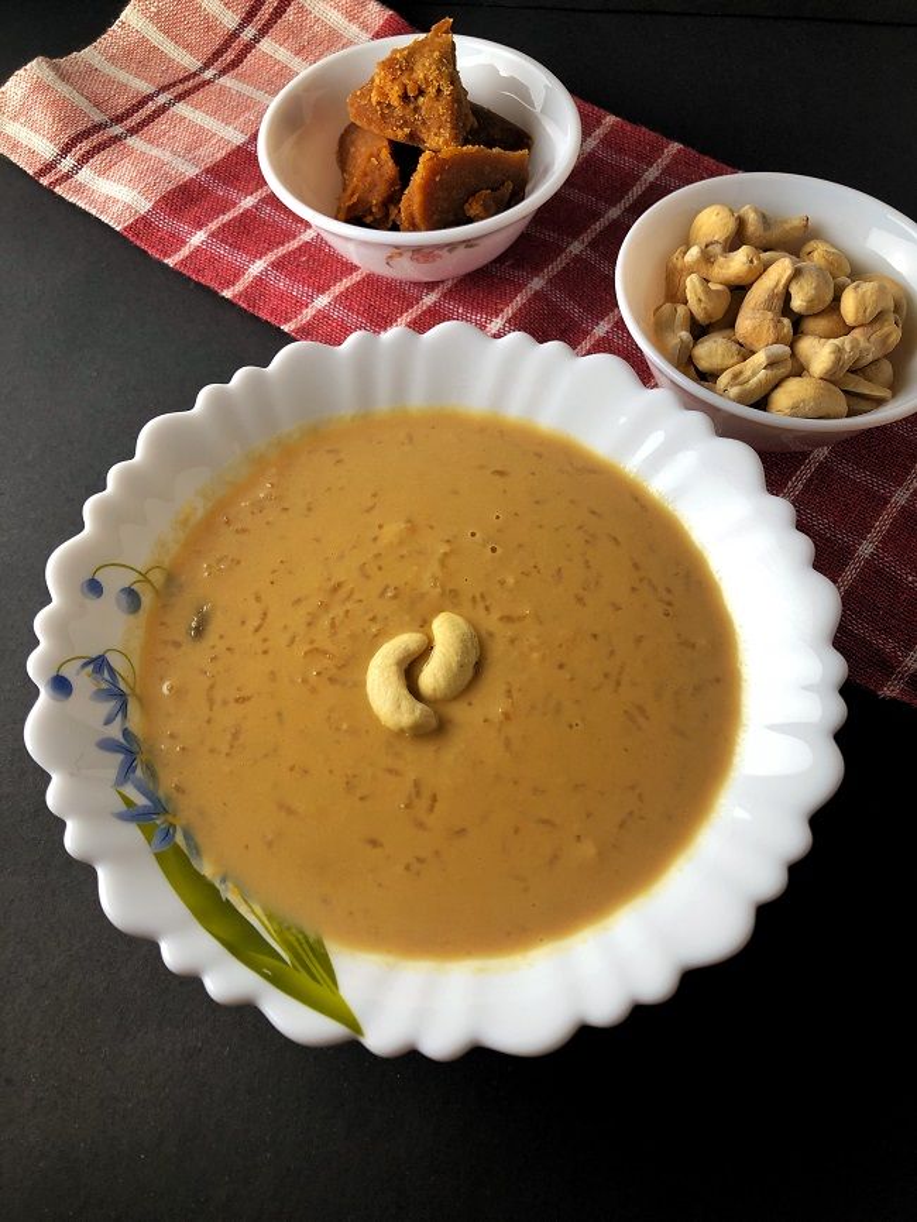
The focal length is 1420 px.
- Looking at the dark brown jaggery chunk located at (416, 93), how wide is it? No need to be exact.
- Best guess: 4 cm.
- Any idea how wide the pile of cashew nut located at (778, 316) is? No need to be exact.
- About 8 cm across.
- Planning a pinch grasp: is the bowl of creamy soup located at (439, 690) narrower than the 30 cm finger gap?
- yes
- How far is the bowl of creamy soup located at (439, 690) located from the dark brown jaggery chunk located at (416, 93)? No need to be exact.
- Straight line: 21 cm.
